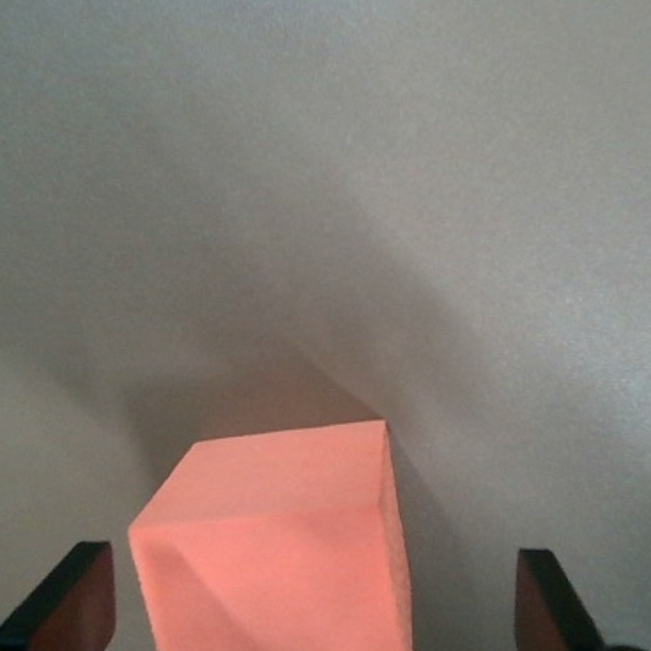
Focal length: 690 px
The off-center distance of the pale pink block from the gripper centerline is 11 mm to the left.
